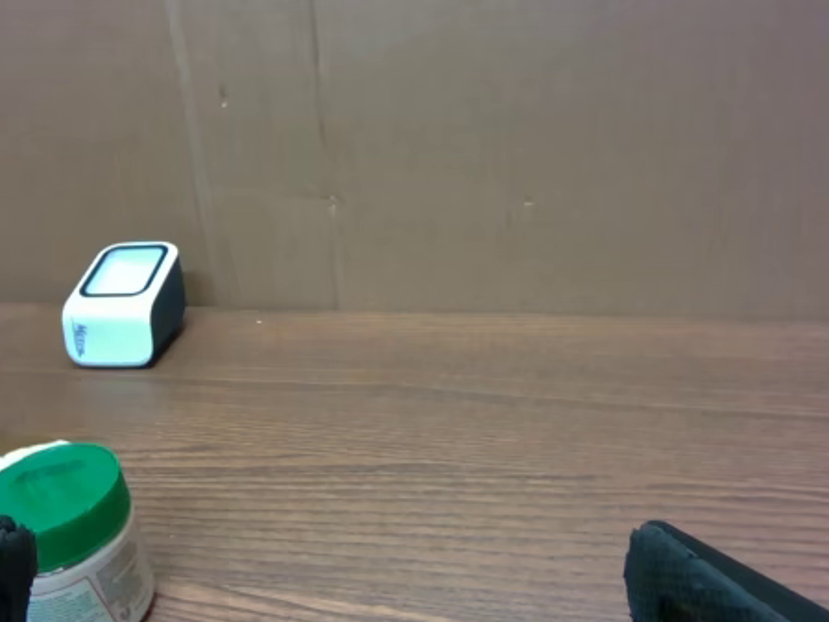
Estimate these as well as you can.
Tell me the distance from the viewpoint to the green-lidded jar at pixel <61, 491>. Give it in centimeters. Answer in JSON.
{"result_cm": 27.5}
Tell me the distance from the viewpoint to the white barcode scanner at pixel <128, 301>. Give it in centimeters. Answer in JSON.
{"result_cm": 55.2}
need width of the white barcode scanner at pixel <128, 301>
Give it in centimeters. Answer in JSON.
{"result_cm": 11.1}
